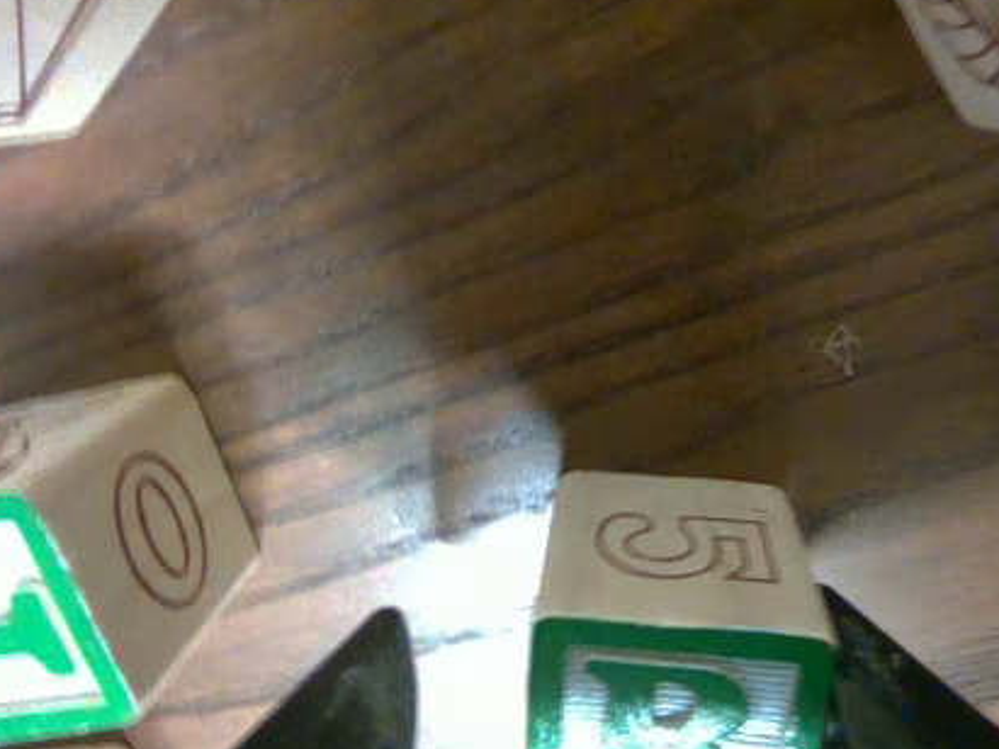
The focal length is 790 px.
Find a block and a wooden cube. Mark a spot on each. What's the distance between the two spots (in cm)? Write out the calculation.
Block: pixel (679, 628), depth ≈ 7.8 cm
Wooden cube: pixel (32, 565), depth ≈ 7.9 cm
Gap in the image plane ≈ 6.5 cm
Depth gap = 7.9 - 7.8 = 0.1 cm
Distance = sqrt(gap in the image plane^2 + depth gap^2) = sqrt(6.5^2 + 0.1^2) = 6.5 cm
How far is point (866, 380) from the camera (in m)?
0.097
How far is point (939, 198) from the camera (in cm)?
8.9
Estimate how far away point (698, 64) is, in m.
0.085
